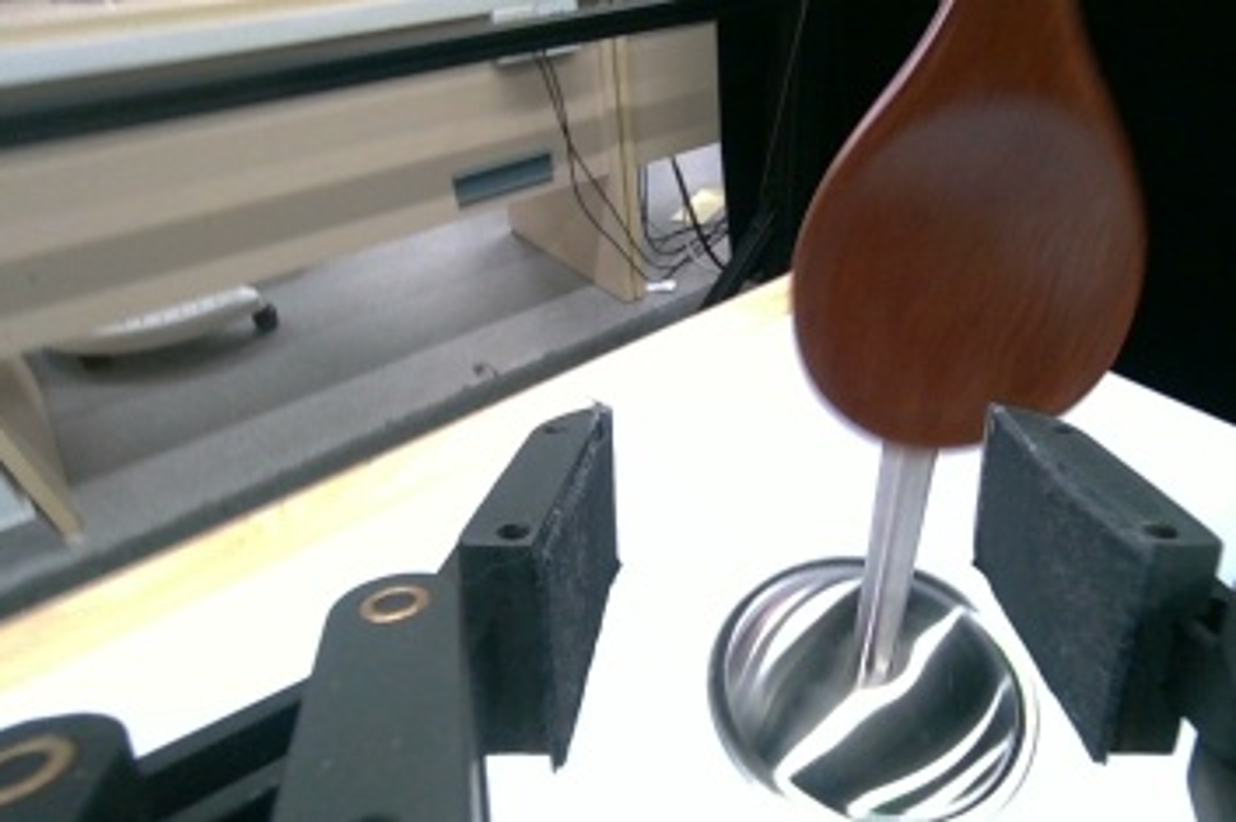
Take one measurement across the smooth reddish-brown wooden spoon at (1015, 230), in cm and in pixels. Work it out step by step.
True size ≈ 8.4 cm
Endpoints: (800, 230), (1146, 230)
Size in pixels = 1146 - 800 = 346 px
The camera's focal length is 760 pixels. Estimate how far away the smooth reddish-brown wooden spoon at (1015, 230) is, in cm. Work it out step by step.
Distance = focal length × true size / size in pixels = 760 × 8.4 / 346 = 18.5 cm
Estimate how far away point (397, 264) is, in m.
2.293
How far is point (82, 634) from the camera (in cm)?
40.0
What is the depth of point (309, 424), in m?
1.671
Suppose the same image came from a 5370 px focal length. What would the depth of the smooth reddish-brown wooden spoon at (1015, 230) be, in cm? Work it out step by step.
Distance = focal length × true size / size in pixels = 5370 × 8.4 / 346 = 130.4 cm
